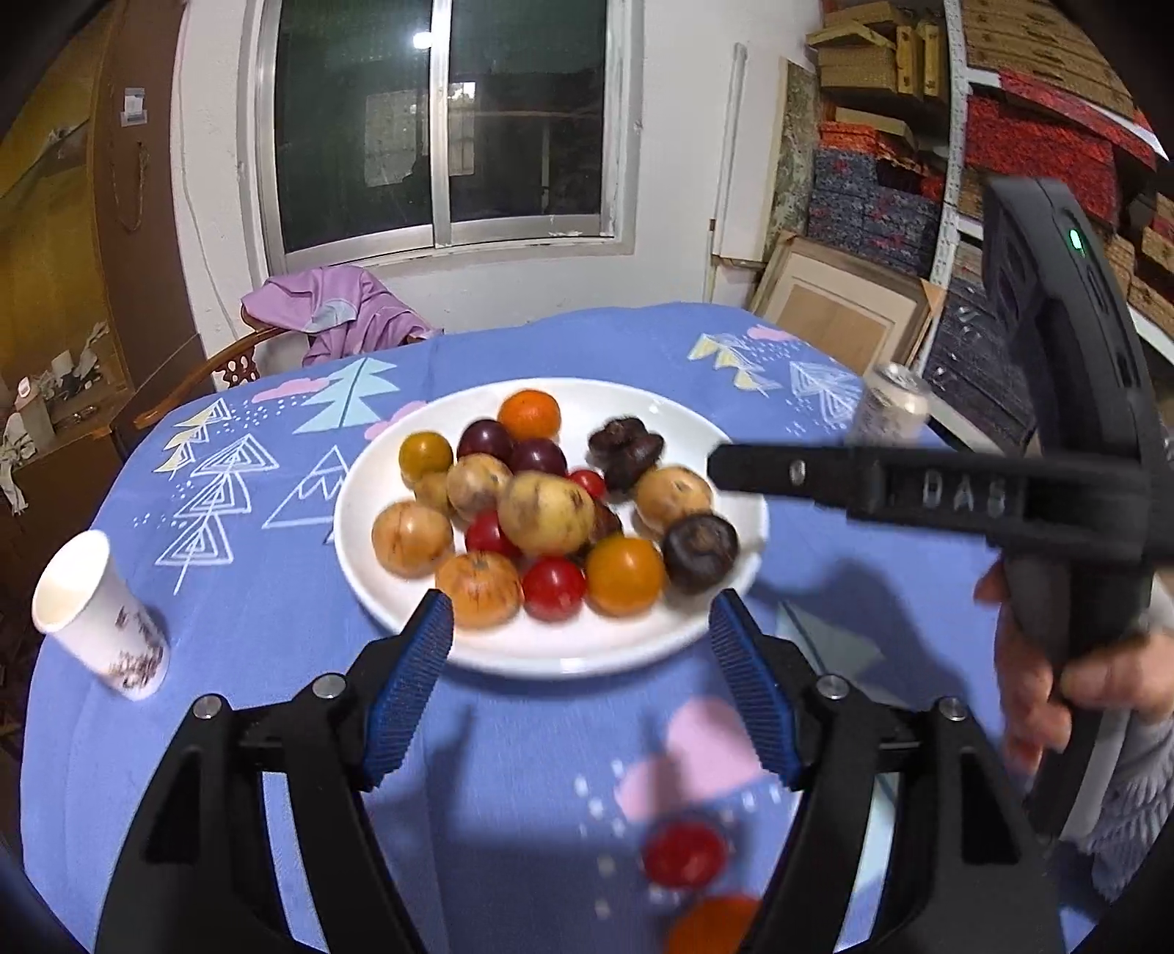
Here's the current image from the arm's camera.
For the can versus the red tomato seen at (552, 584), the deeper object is the can.
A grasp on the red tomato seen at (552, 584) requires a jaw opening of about 30 mm.
